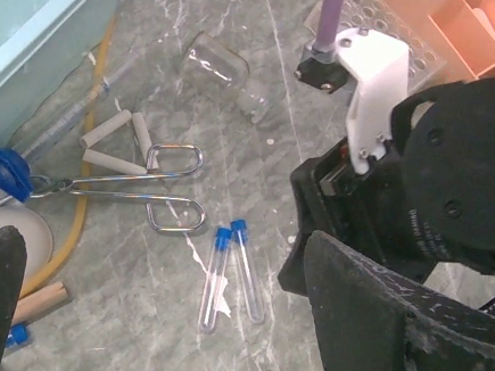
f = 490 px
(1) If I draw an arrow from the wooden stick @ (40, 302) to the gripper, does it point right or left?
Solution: right
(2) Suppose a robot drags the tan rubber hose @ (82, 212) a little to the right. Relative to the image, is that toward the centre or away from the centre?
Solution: toward the centre
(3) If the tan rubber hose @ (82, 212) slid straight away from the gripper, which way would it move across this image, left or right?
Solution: left
